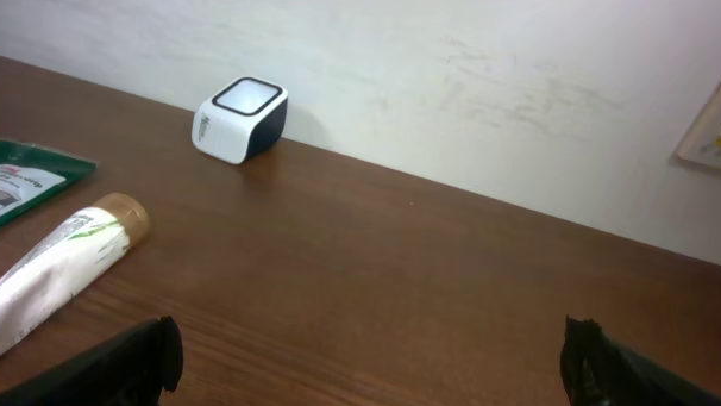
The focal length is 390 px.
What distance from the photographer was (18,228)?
33.8cm

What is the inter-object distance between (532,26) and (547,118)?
12.7 cm

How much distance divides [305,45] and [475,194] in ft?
1.144

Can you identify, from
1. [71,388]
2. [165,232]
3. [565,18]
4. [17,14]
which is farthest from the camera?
[17,14]

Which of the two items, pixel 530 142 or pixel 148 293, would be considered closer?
pixel 148 293

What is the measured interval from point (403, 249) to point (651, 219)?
16.61 inches

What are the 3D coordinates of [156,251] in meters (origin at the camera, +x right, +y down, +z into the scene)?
(-0.186, 0.044, 0.350)

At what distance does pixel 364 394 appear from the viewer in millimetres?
273

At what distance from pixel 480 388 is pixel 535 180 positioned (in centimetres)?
38.8

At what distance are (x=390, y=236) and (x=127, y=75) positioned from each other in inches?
21.21

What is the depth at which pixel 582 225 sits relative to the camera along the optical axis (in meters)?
0.607

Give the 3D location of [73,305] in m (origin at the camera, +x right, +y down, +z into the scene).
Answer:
(-0.212, 0.075, 0.282)

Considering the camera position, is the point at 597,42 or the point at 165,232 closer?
the point at 165,232

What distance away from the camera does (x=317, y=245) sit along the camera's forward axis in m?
0.412

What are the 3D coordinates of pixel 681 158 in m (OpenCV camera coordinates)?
(0.451, -0.062, 0.537)

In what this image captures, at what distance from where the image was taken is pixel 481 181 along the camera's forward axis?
0.613m

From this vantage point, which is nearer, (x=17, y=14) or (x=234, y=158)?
(x=234, y=158)

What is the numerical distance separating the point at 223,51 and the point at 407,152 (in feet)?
1.083

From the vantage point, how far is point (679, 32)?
1.548 ft

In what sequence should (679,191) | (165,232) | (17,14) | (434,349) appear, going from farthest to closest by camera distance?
(17,14), (679,191), (165,232), (434,349)

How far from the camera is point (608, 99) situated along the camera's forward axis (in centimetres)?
52.2

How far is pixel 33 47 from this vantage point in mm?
664

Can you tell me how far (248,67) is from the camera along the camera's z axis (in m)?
0.605
